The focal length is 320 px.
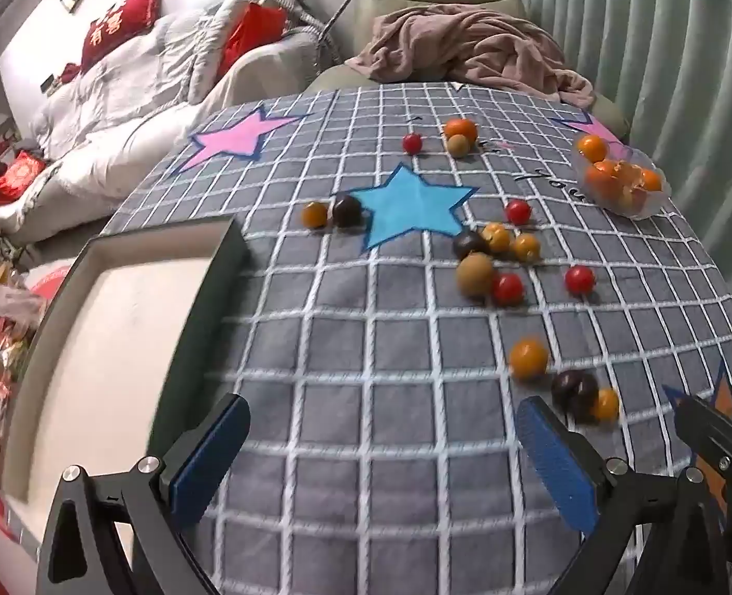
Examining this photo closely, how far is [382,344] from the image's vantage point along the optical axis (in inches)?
7.43

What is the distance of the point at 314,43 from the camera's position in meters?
0.957

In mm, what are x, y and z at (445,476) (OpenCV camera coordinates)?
(39, 90, 139)

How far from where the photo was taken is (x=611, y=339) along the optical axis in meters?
0.171

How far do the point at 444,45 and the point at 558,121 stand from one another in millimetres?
525

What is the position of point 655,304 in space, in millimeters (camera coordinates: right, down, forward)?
(237, 4, 183)

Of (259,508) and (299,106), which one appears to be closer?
(259,508)

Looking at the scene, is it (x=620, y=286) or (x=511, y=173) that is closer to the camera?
(x=620, y=286)

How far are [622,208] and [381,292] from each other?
0.861ft

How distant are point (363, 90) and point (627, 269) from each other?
507 mm

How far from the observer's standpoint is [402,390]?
171 millimetres

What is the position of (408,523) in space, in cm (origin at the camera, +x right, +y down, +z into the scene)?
(1.9, 10.9, 12.6)

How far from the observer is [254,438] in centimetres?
15.8

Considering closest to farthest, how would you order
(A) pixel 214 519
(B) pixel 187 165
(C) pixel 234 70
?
(A) pixel 214 519
(B) pixel 187 165
(C) pixel 234 70

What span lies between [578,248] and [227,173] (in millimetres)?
385

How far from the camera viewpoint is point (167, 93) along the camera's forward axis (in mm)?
1127

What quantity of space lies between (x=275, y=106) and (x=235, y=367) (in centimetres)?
50.3

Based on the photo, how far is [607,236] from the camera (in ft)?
0.761

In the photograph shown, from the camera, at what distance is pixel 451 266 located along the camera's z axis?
0.728 feet

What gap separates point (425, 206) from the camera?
26.7cm

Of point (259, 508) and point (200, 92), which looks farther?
point (200, 92)

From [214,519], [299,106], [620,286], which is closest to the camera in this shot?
[214,519]

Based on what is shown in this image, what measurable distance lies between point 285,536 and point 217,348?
126mm
